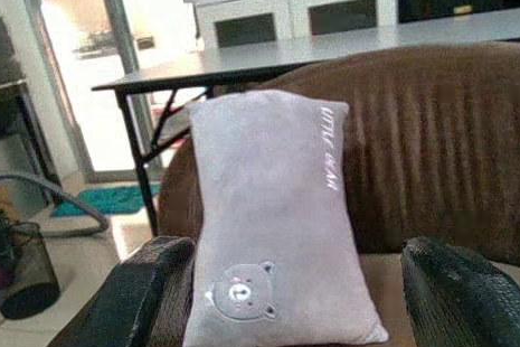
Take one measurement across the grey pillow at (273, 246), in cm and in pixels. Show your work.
Real size ≈ 38.1 cm
Endpoints: (255, 90), (285, 345)
Size in pixels = √((285 - 255)² + (345 - 90)²) = 257 px
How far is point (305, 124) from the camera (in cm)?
68.5
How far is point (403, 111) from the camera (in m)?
0.82
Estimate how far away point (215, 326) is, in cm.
57.7
